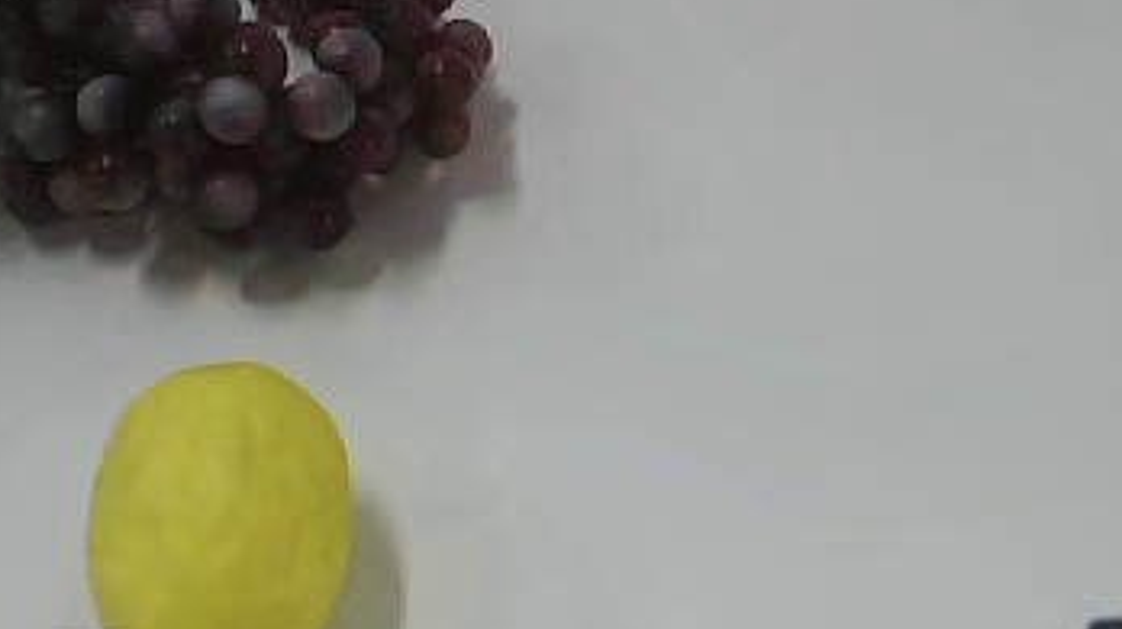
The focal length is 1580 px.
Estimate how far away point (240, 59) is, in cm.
41.4
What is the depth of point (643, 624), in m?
0.39
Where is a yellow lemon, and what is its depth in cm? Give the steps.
Pixel: (220, 508)
Opposite edges: (91, 532), (349, 532)
Span in pixels = 349 - 91 = 258 px
Real span: about 5.5 cm
Depth = focal length * real span / span in pixels = 1580 * 5.5 / 258 = 33.7 cm
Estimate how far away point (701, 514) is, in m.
0.41
